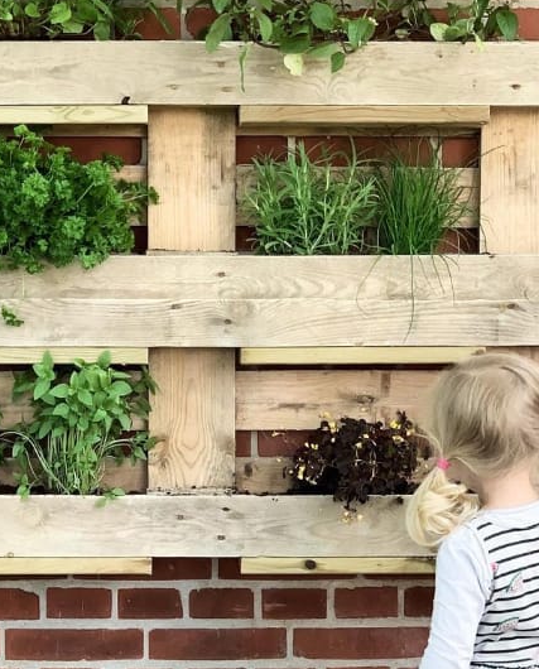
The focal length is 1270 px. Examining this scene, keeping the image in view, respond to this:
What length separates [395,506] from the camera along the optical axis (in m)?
2.74

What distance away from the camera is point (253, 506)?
2739 millimetres

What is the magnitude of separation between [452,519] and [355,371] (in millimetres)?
544

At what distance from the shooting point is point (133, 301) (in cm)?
274

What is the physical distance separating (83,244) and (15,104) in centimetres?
34

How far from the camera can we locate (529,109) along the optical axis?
9.26ft

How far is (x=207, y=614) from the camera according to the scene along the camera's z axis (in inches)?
114

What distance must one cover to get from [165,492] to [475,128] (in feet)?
3.49

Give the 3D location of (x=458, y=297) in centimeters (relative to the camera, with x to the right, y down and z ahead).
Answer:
(41, -8, 276)

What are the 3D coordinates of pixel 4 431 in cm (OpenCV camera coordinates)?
(-59, 22, 281)

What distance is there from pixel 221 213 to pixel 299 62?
14.3 inches

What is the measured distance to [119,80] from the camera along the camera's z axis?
2748 mm

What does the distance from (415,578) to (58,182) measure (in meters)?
1.20

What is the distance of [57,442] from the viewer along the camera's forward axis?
278 centimetres

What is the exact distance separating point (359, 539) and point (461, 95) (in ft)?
3.22

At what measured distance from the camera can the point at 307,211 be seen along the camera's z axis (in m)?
2.76

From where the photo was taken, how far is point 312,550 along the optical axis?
108 inches

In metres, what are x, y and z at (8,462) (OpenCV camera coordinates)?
(-0.59, 0.29, 2.82)
